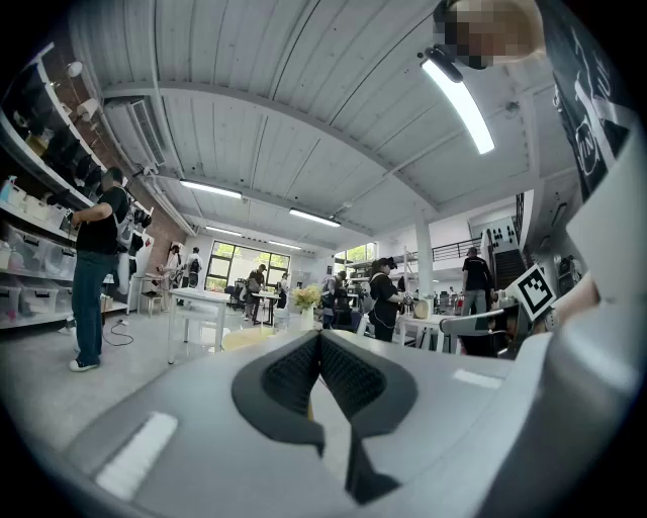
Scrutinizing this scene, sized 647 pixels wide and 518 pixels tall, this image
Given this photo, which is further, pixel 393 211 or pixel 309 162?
pixel 393 211

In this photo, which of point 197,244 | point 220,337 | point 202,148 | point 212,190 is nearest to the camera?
point 220,337

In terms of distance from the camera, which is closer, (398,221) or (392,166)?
(392,166)

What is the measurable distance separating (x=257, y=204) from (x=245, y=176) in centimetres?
104.6

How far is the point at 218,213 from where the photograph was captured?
4.14 m

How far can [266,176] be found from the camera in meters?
2.60

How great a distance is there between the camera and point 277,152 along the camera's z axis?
6.684ft

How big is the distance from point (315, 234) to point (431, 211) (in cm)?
347.1

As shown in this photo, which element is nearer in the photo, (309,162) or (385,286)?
(385,286)

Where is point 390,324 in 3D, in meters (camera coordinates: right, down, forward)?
(0.881, 0.835, 1.667)

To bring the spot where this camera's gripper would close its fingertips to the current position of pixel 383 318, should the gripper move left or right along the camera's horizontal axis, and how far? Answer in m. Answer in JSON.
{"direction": "right", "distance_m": 0.775}

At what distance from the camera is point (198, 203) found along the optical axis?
3.56 meters

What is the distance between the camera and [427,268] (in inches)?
107.12

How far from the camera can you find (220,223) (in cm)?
425.0

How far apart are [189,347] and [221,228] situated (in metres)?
4.13

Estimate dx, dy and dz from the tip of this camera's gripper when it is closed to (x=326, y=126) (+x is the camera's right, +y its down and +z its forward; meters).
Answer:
(0.082, -1.614, 1.402)

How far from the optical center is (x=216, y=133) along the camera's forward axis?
160.2 centimetres

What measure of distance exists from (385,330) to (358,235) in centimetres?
347.6

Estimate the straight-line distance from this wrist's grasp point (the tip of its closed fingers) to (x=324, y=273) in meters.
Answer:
5.48

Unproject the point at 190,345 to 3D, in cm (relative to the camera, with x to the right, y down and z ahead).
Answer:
(-177.3, 124.3, 155.3)

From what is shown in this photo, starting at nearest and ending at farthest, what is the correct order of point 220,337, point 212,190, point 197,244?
1. point 220,337
2. point 212,190
3. point 197,244

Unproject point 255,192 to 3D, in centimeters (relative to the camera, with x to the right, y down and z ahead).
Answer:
(-136.4, -136.7, 300.7)

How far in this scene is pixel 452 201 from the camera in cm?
244.4

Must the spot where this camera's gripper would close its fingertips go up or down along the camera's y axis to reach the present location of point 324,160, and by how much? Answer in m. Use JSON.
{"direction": "up", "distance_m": 1.553}

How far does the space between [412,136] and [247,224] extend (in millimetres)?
4796

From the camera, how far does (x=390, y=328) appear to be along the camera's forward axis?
1663mm

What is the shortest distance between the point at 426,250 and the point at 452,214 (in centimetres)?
93.5
